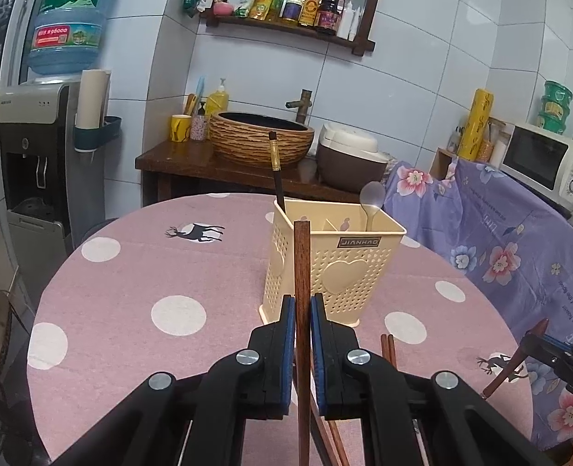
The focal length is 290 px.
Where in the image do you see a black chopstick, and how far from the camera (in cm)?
(277, 179), 28.8 cm

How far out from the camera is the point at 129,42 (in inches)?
26.22

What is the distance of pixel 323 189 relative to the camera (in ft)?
2.88

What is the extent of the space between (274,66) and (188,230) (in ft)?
3.08

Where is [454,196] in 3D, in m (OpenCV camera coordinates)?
(0.668, -0.144, 0.981)

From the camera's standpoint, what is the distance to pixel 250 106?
1.17 meters

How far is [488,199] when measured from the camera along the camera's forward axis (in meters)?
0.90

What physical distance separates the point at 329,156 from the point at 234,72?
64.9 centimetres

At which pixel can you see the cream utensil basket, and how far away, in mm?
(339, 267), 290 mm

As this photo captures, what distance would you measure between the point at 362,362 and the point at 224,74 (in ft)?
4.24

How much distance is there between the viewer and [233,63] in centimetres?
107.1

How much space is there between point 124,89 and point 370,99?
1.03 meters

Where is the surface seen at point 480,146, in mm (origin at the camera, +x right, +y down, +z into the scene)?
(901, -407, 1055)

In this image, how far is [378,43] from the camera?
3.391 ft

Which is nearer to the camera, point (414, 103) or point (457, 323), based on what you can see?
point (457, 323)

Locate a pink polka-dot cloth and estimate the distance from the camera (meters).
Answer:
(141, 272), 0.374 meters

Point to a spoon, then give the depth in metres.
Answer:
(370, 202), 0.338 metres

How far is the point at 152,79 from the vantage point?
29.94 inches

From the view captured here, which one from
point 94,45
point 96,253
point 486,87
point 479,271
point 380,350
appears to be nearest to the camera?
point 380,350

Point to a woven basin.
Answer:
(261, 142)

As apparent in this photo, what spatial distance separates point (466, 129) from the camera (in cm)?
106.5

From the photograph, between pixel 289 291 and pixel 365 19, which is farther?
pixel 365 19

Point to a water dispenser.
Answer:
(39, 161)
